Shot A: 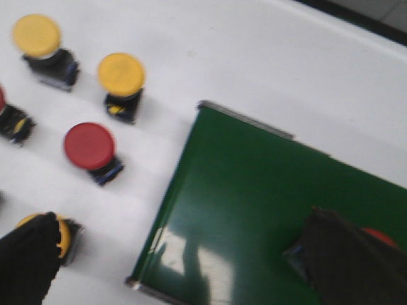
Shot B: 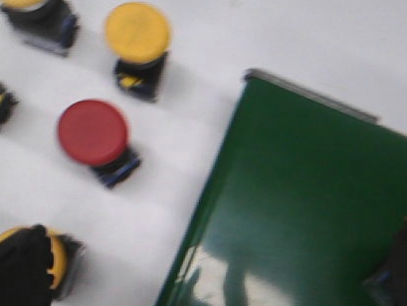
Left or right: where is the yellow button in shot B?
left
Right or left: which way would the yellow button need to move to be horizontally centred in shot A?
right
